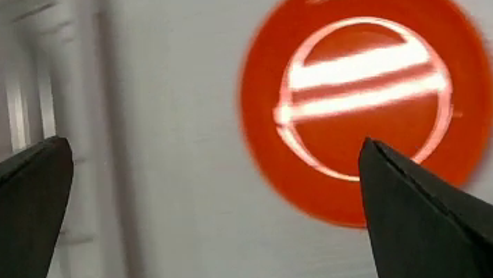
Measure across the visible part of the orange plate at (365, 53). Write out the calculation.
Real span ≈ 14.9 cm
Opposite edges: (248, 141), (482, 42)
Span in the image = sqrt((482 - 248)^2 + (141 - 42)^2) = 254 px
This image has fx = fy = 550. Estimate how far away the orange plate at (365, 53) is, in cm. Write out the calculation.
Depth = focal length * real span / span in the image = 550 * 14.9 / 254 = 32.3 cm
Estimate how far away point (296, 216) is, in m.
0.338
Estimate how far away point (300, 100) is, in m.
0.337
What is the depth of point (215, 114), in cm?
36.9
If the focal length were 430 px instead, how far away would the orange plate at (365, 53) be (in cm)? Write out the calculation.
Depth = focal length * real span / span in the image = 430 * 14.9 / 254 = 25.2 cm
